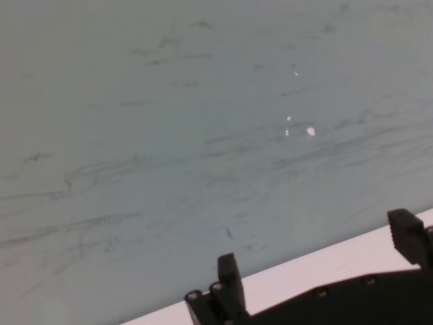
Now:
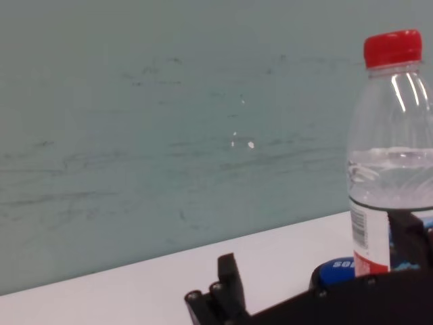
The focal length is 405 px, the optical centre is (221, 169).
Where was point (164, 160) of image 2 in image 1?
[199, 164]
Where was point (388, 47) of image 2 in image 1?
out of view
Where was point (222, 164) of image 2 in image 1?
[275, 161]
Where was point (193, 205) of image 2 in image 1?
[241, 219]
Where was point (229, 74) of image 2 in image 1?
[275, 38]
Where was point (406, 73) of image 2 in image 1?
out of view
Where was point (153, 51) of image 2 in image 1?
[171, 15]
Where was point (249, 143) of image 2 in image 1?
[309, 130]
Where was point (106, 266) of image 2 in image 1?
[136, 311]
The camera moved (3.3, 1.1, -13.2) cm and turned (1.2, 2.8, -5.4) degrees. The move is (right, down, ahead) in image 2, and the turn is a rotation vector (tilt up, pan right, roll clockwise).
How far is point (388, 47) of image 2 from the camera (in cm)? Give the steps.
In image 1: out of view, so can't triangulate
Estimated depth ~ 23.6 cm
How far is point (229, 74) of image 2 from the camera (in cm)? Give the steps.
In image 1: (275, 38)
Lens distortion: small
Without the rotation = (275, 38) rotated by (-1.2, -2.8, 5.4) degrees = (266, 53)
Disparity in x = 266 - 229 = 37 px
Pixels from centre = 266 - 221 = 45 px
Depth = (focal length * move right - pixels from centre * move ahead) / disparity = (405 * 3.3 - 45 * (-13.2)) / 37 = (1336.5 - (-594)) / 37 = 1930.5 / 37 = 52.2 cm
